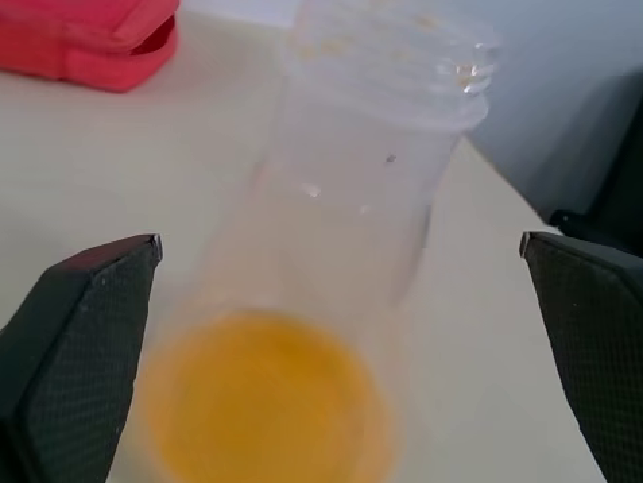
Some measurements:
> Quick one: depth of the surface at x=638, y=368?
6.9 cm.
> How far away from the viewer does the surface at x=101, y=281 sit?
7.4 cm.
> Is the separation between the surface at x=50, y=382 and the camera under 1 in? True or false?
False.
